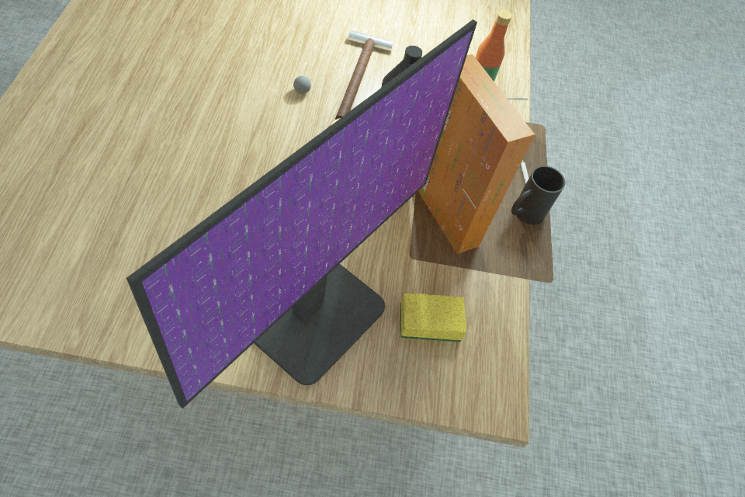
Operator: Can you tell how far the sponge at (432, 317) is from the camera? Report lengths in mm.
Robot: 1068 mm
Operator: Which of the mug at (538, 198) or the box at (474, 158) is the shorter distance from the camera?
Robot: the box
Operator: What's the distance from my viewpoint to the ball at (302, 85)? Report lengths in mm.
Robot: 1353 mm
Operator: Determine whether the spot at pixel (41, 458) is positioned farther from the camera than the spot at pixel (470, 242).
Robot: yes
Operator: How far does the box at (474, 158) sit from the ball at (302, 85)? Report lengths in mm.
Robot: 508 mm
